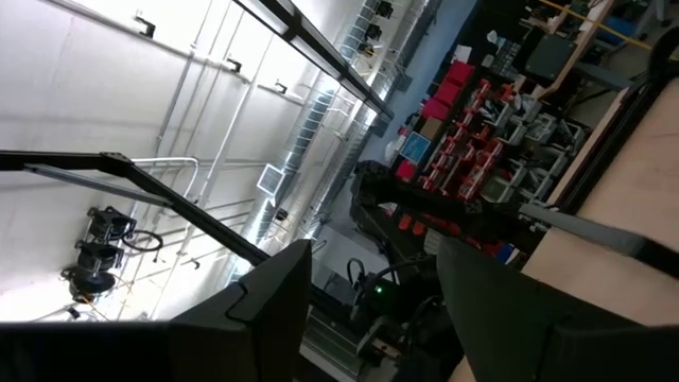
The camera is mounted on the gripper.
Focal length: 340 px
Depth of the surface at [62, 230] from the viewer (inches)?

90.2 inches

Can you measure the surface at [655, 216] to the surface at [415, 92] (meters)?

4.746 meters

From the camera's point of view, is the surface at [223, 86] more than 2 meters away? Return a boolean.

True

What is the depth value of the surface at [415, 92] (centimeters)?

490.4 centimeters

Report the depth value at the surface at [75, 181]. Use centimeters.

78.8 centimeters

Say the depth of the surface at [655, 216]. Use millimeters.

438 millimeters

